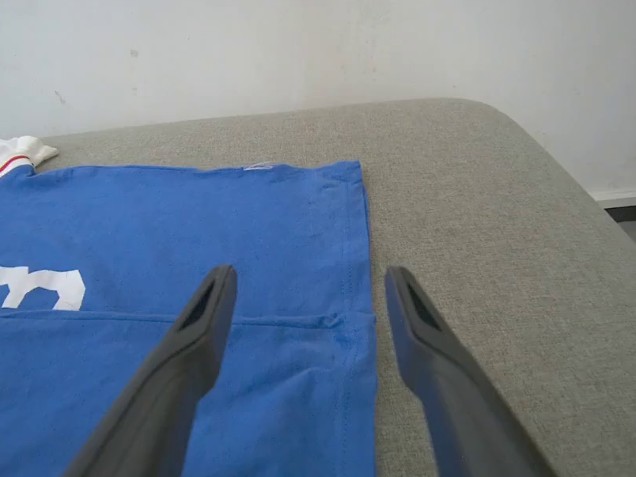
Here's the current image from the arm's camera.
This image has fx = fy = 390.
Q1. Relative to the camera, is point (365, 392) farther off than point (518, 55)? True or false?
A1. False

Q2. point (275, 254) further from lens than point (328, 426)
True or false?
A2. True

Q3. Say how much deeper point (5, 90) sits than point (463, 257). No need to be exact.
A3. About 257 millimeters

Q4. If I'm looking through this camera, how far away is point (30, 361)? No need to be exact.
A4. About 216 millimeters

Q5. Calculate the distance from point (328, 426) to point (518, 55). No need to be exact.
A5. About 559 millimeters

